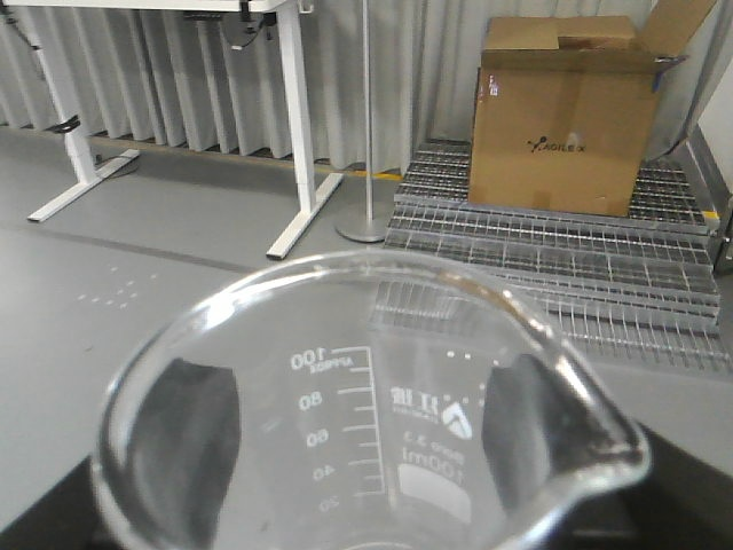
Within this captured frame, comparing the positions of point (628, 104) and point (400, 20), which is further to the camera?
point (400, 20)

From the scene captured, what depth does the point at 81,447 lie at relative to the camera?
4.507 feet

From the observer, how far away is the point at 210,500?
4.02 inches

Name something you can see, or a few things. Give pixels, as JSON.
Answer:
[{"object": "small clear glass beaker", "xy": [368, 331]}]

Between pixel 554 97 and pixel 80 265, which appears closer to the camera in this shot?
pixel 554 97

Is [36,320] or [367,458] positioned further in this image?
[36,320]

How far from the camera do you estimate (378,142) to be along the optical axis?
2453mm

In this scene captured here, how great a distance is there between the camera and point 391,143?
96.10 inches

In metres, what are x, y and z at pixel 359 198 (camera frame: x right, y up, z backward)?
(-0.028, 0.236, -2.351)

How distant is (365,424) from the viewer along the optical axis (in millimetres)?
122

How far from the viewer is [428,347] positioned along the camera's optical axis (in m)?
0.117

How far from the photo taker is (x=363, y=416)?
122mm

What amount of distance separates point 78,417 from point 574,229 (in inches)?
60.21

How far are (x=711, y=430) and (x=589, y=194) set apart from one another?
74.0 centimetres

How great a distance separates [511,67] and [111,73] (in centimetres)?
199.9

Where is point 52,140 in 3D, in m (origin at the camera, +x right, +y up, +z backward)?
(-1.628, 0.598, -2.965)

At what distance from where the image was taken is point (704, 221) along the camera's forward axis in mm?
1750

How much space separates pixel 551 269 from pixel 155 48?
1943 mm
